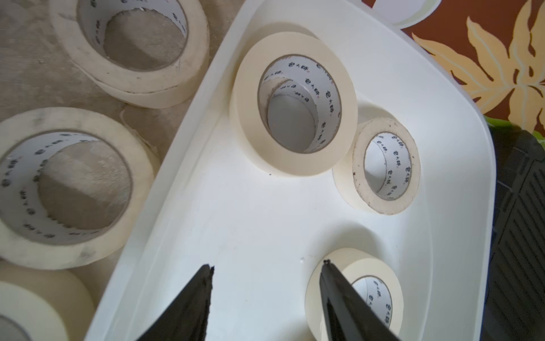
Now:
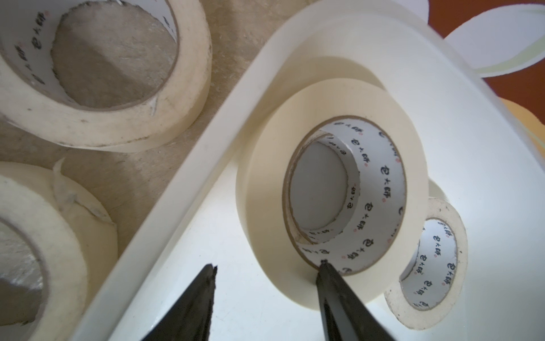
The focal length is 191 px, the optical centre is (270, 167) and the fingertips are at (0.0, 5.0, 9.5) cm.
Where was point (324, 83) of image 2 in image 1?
[275, 35]
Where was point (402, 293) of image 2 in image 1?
[370, 186]
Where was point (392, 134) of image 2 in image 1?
[325, 65]
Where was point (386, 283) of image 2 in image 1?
[336, 158]
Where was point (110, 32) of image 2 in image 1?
[138, 29]
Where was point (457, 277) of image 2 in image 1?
[413, 176]
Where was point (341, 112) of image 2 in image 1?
[288, 52]
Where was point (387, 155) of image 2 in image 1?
[326, 81]
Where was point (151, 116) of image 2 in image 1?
[177, 72]
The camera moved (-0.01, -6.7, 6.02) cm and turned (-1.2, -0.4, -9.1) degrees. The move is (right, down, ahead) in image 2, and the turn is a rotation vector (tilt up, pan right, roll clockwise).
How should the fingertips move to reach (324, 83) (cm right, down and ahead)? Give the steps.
Same point in image 1: (275, 35)
Lens distortion: small, but non-square pixels can throw off triangulation
Depth: about 9.7 cm
Right of the camera: about 2.7 cm
Down from the camera: about -4.0 cm
Offset = (right, down, depth) - fingertips = (2.7, -4.0, 9.7) - (0.0, 5.0, 9.5) = (2.7, -9.0, 0.2) cm
Is that point where the fingertips would close? no
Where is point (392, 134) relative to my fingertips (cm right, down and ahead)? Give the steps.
Same point in image 1: (325, 65)
Lens distortion: small, but non-square pixels can throw off triangulation
Depth: about 11.0 cm
Right of the camera = (x - centre x) * depth / focal length = (392 - 270) * 11.0 / 191 = 7.0 cm
Down from the camera = (y - centre y) * depth / focal length = (134 - 167) * 11.0 / 191 = -1.9 cm
Offset = (right, down, depth) - fingertips = (7.0, -1.9, 11.0) - (0.0, 5.0, 9.5) = (7.0, -6.9, 1.5) cm
Is that point where the fingertips would close? no
